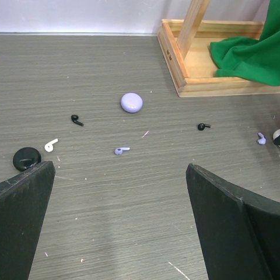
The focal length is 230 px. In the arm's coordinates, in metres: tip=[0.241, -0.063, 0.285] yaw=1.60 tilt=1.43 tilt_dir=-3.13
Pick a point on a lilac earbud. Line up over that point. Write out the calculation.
Lilac earbud: at (121, 150)
Going straight down, the gripper lands at: (100, 235)
Gap right in the picture ≈ 0.034 m
Gap up in the picture ≈ 0.155 m
Picture right, in the arm's axes = (cos(yaw), sin(yaw)) = (cos(1.60), sin(1.60)) = (-0.029, 1.000)
Picture up, in the arm's axes = (-sin(yaw), cos(yaw)) = (-1.000, -0.029)
Move = gap right · picture right + gap up · picture up = 0.034 · (-0.029, 1.000) + 0.155 · (-1.000, -0.029) = (-0.156, 0.030) m
Target = tip + move = (0.241, -0.063) + (-0.156, 0.030) = (0.085, -0.033) m
Length of the move = √((-0.156)² + 0.030²) = 0.159 m
Already lined up (within 0.02 m)? 0.159 ≥ 0.02, so no
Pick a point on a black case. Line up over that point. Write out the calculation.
Black case: at (27, 159)
Going straight down, the gripper lands at: (100, 235)
Gap right in the picture ≈ -0.139 m
Gap up in the picture ≈ 0.120 m
Picture right, in the arm's axes = (cos(yaw), sin(yaw)) = (cos(1.60), sin(1.60)) = (-0.029, 1.000)
Picture up, in the arm's axes = (-sin(yaw), cos(yaw)) = (-1.000, -0.029)
Move = gap right · picture right + gap up · picture up = -0.139 · (-0.029, 1.000) + 0.120 · (-1.000, -0.029) = (-0.116, -0.142) m
Target = tip + move = (0.241, -0.063) + (-0.116, -0.142) = (0.125, -0.205) m
Length of the move = √((-0.116)² + (-0.142)²) = 0.183 m
Already lined up (within 0.02 m)? 0.183 ≥ 0.02, so no
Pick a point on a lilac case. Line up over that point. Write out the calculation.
Lilac case: at (131, 102)
Going straight down, the gripper lands at: (100, 235)
Gap right in the picture ≈ 0.053 m
Gap up in the picture ≈ 0.270 m
Picture right, in the arm's axes = (cos(yaw), sin(yaw)) = (cos(1.60), sin(1.60)) = (-0.029, 1.000)
Picture up, in the arm's axes = (-sin(yaw), cos(yaw)) = (-1.000, -0.029)
Move = gap right · picture right + gap up · picture up = 0.053 · (-0.029, 1.000) + 0.270 · (-1.000, -0.029) = (-0.272, 0.045) m
Target = tip + move = (0.241, -0.063) + (-0.272, 0.045) = (-0.031, -0.018) m
Length of the move = √((-0.272)² + 0.045²) = 0.276 m
Already lined up (within 0.02 m)? 0.276 ≥ 0.02, so no
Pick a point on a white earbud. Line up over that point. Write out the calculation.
White earbud: at (51, 144)
Going straight down, the gripper lands at: (100, 235)
Gap right in the picture ≈ -0.104 m
Gap up in the picture ≈ 0.161 m
Picture right, in the arm's axes = (cos(yaw), sin(yaw)) = (cos(1.60), sin(1.60)) = (-0.029, 1.000)
Picture up, in the arm's axes = (-sin(yaw), cos(yaw)) = (-1.000, -0.029)
Move = gap right · picture right + gap up · picture up = -0.104 · (-0.029, 1.000) + 0.161 · (-1.000, -0.029) = (-0.158, -0.109) m
Target = tip + move = (0.241, -0.063) + (-0.158, -0.109) = (0.083, -0.172) m
Length of the move = √((-0.158)² + (-0.109)²) = 0.192 m
Already lined up (within 0.02 m)? 0.192 ≥ 0.02, so no
